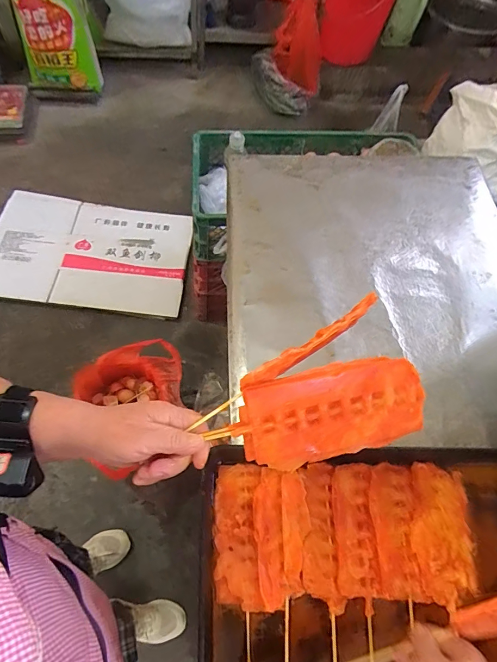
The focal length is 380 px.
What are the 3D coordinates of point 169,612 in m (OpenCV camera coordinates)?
(-0.224, 0.792, 0.991)

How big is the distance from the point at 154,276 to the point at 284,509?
4.019ft

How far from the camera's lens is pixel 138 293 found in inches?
58.46

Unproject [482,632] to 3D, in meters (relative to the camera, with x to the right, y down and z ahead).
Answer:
(0.214, 0.280, 0.350)

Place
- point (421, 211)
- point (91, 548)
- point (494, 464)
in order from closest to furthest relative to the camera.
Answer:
point (494, 464) < point (421, 211) < point (91, 548)

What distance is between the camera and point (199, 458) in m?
0.348

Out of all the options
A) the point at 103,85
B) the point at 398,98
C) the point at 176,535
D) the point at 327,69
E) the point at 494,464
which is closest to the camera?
the point at 494,464

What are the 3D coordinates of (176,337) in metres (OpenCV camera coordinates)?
(-0.287, 0.031, 1.491)

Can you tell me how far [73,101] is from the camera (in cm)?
190.9

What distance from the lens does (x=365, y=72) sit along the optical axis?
2.260 metres

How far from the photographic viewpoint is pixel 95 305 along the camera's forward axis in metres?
1.423

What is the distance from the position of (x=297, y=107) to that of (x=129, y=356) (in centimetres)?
176.6

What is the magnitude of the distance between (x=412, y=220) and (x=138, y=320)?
1.004m

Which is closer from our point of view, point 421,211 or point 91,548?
point 421,211

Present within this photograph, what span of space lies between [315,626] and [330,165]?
82.3 cm

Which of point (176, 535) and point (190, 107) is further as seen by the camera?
point (190, 107)

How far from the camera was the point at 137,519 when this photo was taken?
1137mm

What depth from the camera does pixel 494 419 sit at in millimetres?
622

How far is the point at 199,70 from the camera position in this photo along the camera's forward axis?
230.1cm

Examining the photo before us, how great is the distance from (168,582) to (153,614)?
0.107 m

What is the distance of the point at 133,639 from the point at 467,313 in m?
1.015

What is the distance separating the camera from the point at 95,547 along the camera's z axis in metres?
1.016
